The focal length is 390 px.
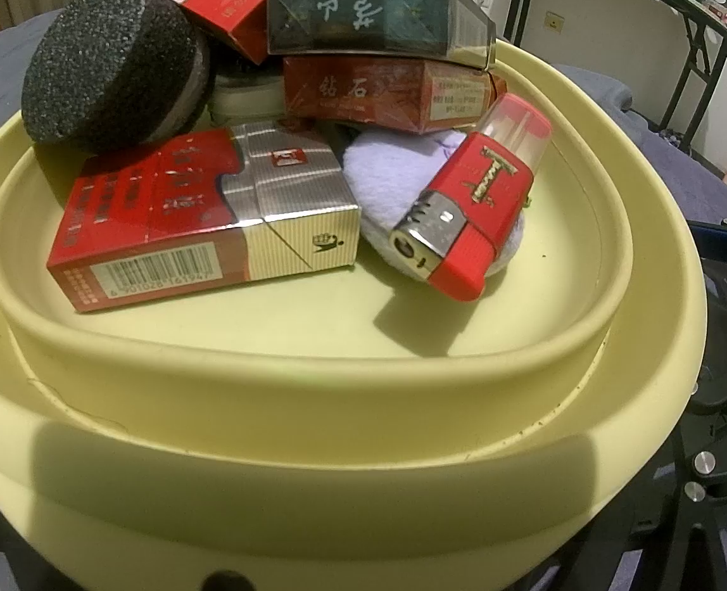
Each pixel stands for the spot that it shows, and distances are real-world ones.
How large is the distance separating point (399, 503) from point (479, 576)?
2.4cm

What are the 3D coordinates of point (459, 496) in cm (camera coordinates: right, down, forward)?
(1.7, 3.3, 5.8)

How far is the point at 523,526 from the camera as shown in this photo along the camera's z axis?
0.06 m

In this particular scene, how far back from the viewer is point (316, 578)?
0.05 meters

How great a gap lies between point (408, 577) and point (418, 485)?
0.02m

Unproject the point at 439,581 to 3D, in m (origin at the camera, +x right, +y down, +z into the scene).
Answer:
(0.015, 0.050, 0.054)

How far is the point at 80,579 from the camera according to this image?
0.145ft

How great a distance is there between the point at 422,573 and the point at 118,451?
0.183ft

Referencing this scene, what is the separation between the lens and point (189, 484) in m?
0.05

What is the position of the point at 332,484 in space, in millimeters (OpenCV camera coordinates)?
(-4, 29, 55)

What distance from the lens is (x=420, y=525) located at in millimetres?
56

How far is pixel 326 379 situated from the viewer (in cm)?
6.5

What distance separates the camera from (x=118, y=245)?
0.301 ft

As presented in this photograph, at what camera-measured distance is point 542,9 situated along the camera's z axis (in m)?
1.41

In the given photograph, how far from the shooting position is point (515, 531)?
0.190 ft
